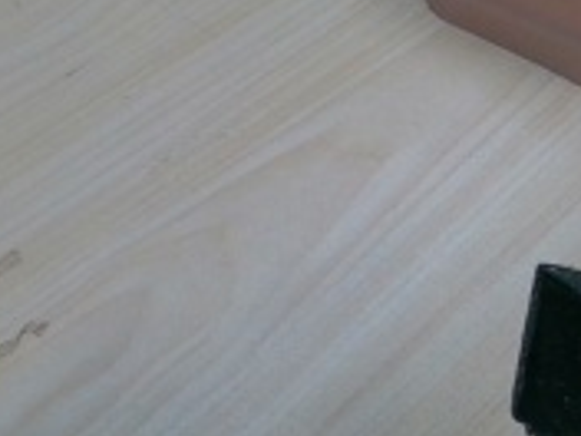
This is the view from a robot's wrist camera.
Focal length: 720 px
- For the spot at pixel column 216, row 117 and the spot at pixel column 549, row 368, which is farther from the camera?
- The spot at pixel column 216, row 117.
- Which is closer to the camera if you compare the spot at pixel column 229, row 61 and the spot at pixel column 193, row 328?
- The spot at pixel column 193, row 328.
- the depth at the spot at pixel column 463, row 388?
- ~18.1 cm.
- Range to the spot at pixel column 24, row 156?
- ~22.9 cm.
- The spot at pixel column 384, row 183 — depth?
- ~21.9 cm.
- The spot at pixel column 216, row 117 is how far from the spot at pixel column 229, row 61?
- ~2.7 cm.
